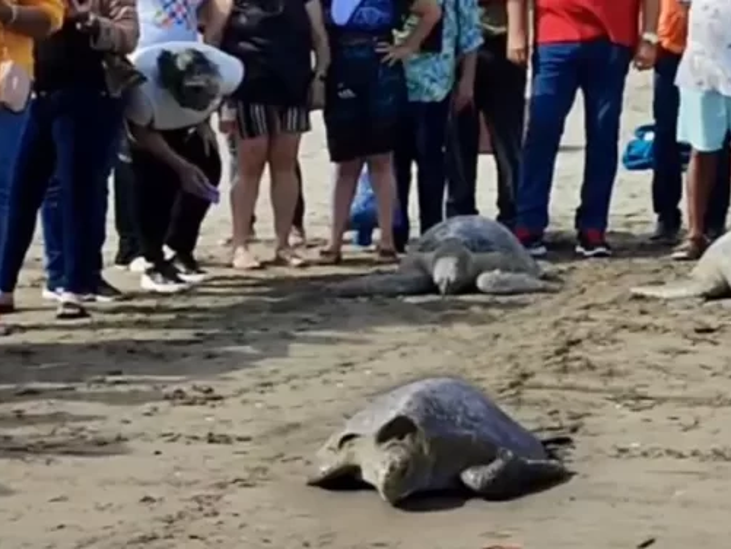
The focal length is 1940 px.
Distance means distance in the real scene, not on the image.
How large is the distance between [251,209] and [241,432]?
3962 mm

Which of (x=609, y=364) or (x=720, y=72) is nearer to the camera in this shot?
(x=609, y=364)

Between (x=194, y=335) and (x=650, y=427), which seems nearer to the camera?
(x=650, y=427)

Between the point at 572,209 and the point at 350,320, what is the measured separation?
4.74 m

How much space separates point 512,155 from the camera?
10400 millimetres

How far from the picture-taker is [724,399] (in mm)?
6122

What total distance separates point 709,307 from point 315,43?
2.47 metres

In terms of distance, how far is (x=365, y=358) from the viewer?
277 inches

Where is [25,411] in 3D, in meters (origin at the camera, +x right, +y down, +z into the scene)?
(-1.07, 0.43, 6.09)

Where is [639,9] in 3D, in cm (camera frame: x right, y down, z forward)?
(140, -135, 993)

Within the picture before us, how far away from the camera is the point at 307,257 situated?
9.97 meters

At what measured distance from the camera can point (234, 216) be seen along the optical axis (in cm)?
967

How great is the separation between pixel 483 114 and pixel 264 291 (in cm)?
216

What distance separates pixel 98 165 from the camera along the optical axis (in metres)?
7.86

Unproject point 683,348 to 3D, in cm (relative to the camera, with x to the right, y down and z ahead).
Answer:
(117, 27, 714)

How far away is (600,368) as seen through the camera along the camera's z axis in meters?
6.72

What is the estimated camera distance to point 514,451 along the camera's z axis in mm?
5055

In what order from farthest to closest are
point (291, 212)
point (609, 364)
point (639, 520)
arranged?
point (291, 212), point (609, 364), point (639, 520)

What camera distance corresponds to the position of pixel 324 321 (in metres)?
7.94

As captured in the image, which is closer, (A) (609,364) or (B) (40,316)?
(A) (609,364)

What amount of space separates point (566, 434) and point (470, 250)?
3.22 meters

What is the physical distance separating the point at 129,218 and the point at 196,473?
4.45 m

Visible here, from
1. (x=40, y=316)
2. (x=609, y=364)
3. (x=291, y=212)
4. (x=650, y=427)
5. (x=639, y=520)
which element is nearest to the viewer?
(x=639, y=520)
